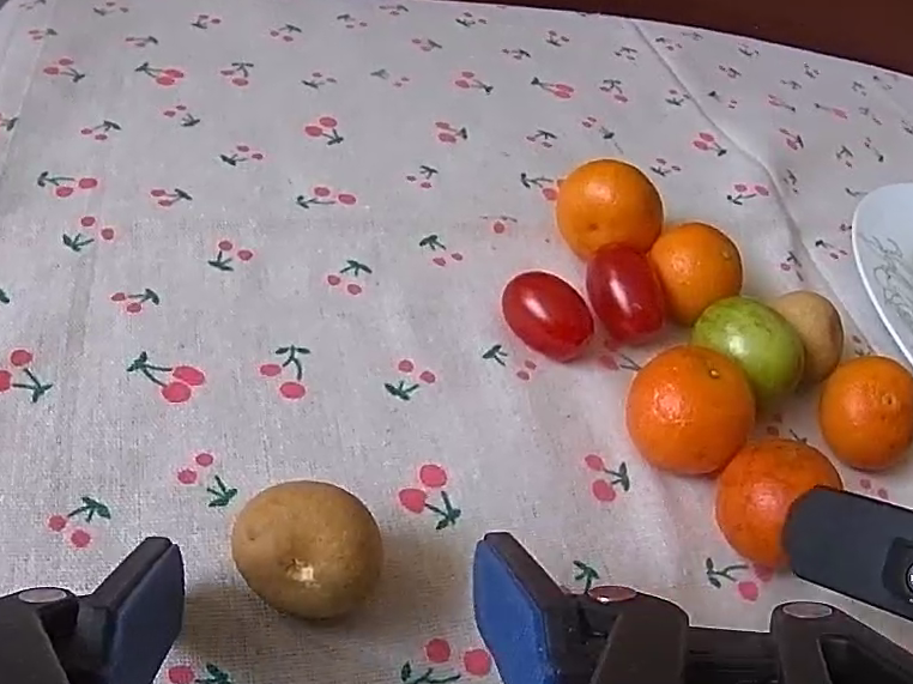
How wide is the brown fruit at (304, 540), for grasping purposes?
27 mm
